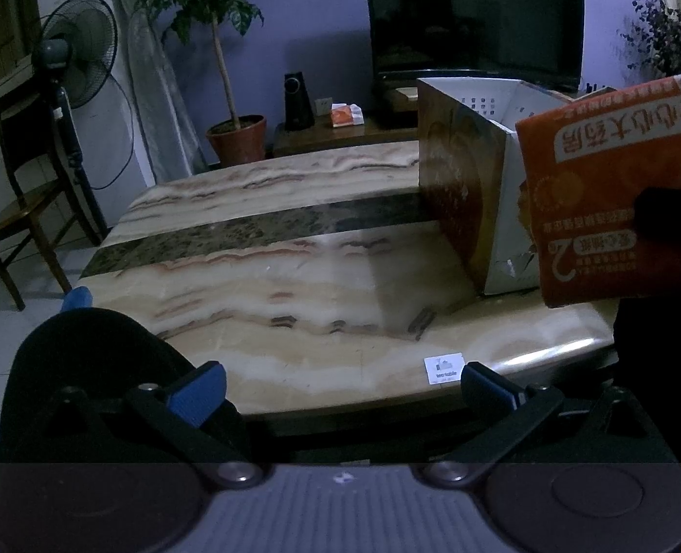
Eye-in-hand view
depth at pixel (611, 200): 0.110 metres.
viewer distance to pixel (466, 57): 1.273 metres.
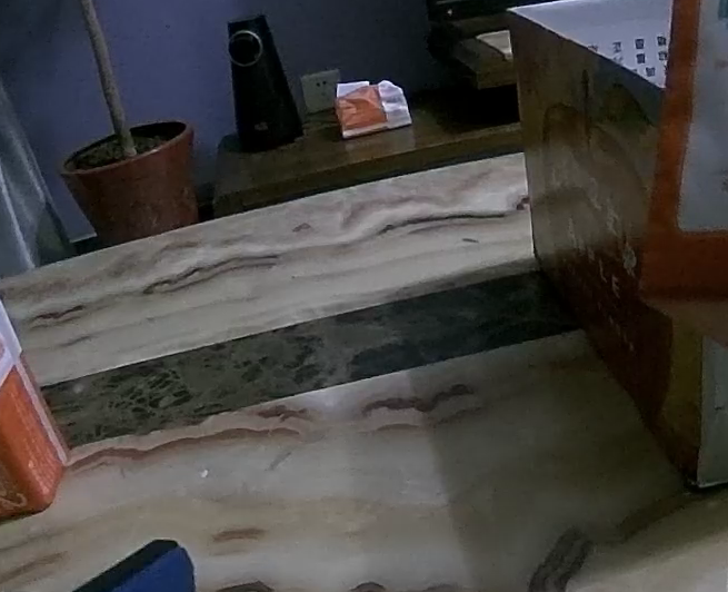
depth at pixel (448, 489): 0.454 metres.
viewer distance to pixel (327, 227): 0.828 metres.
